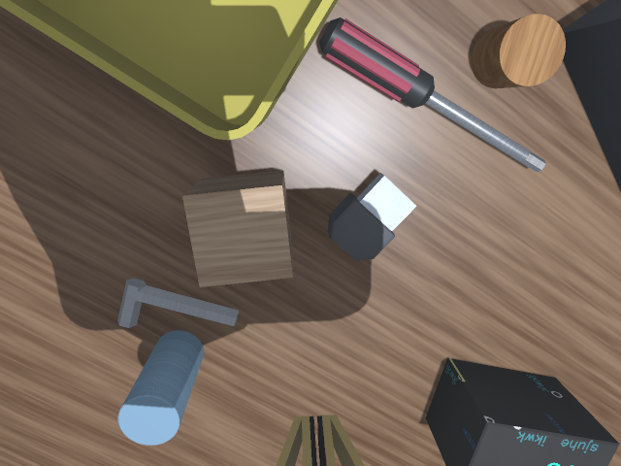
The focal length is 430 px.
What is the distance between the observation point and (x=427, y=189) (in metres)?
0.204

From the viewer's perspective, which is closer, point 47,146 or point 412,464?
point 47,146

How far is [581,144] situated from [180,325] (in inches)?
8.47

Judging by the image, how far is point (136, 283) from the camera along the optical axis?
0.674 ft

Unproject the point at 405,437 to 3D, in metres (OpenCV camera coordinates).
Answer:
(0.055, 0.118, 0.246)

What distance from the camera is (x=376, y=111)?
19.2 cm

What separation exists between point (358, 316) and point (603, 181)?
0.448 feet

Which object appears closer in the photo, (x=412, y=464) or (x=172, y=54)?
(x=172, y=54)

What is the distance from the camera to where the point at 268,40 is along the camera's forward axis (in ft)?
0.587

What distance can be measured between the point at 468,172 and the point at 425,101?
4.4 cm

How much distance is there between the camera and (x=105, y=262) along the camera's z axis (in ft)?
0.679

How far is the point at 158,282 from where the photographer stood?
211 mm

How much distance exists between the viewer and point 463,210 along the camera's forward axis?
8.18 inches

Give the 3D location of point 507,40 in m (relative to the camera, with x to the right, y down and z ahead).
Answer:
(0.075, -0.073, 0.161)

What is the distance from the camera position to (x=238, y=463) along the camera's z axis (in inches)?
9.68

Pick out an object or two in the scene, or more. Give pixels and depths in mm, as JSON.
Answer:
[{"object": "plug", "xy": [369, 218], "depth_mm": 188}, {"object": "screwdriver", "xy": [408, 83], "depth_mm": 174}, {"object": "hex key", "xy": [170, 302], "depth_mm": 206}, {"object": "cylinder", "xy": [162, 389], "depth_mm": 175}, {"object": "cube", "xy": [240, 228], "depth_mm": 166}, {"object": "box", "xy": [512, 420], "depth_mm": 189}]

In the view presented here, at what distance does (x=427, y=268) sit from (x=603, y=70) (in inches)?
4.36

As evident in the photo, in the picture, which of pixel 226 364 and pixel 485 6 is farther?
pixel 226 364
